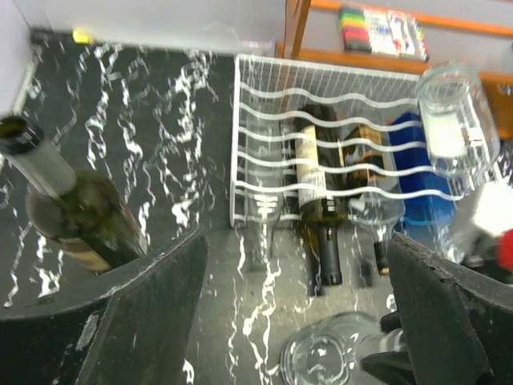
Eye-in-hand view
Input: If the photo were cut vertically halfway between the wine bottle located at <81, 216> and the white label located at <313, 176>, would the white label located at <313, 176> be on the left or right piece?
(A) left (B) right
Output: B
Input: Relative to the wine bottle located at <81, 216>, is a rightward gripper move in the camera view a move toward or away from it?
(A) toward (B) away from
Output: B
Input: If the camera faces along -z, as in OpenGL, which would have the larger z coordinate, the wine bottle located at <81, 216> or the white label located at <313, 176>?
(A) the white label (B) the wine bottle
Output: B
